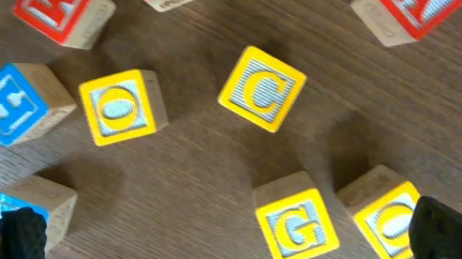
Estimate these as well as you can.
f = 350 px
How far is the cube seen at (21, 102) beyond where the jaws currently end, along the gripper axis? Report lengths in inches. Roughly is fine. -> The cube seen at (21, 102): 3 in.
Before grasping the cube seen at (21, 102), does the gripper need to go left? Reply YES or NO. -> YES
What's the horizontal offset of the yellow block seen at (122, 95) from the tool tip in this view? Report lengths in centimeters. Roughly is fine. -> 4 cm left, approximately.
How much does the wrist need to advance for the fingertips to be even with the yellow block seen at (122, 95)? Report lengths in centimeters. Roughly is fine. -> 7 cm along the approach axis.
